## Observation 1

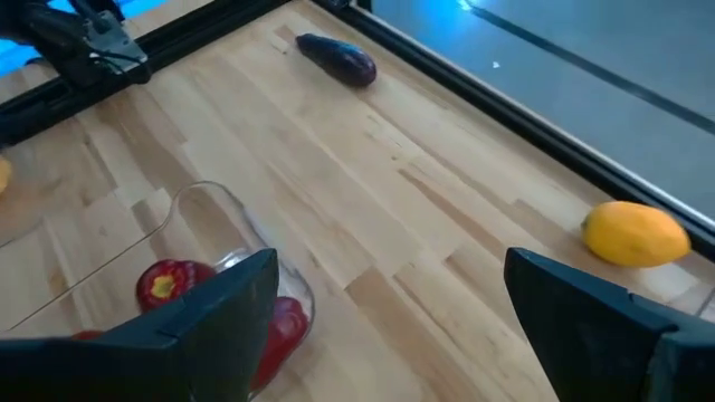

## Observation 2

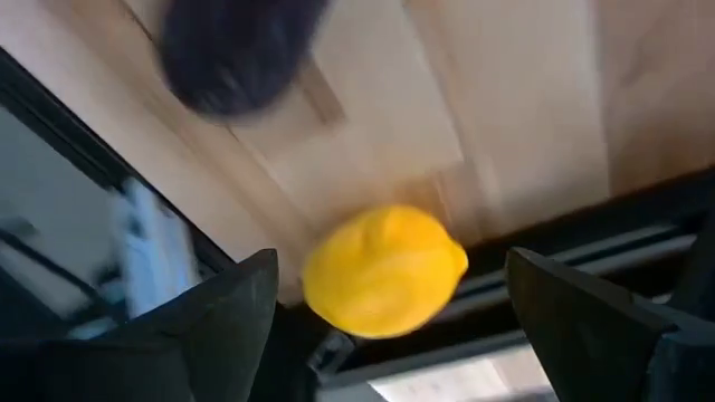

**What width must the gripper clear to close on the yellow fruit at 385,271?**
6.8 centimeters

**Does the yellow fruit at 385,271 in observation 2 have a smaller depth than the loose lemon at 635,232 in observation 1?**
yep

